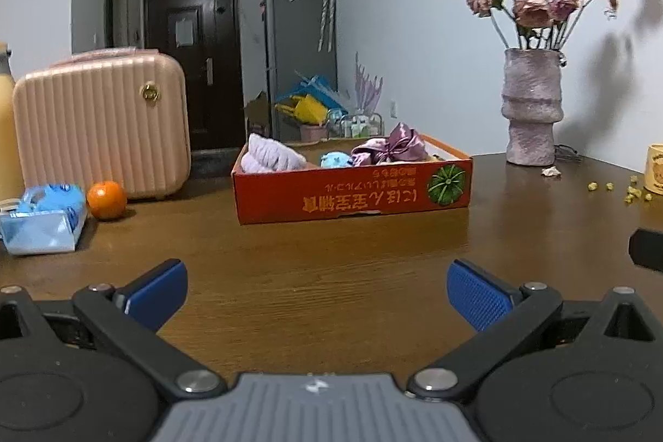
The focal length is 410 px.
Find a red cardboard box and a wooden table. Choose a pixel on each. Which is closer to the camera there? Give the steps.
Red cardboard box: pixel (354, 188), depth ≈ 53.4 cm
Wooden table: pixel (321, 251), depth ≈ 45.0 cm
Compare the depths: 45.0 < 53.4
Closer: wooden table
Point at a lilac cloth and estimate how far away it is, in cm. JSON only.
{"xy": [272, 156], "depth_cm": 53.4}
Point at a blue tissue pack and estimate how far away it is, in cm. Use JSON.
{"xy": [43, 221], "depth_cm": 41.9}
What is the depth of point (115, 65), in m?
0.573
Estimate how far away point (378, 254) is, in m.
0.432
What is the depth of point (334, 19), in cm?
318.1
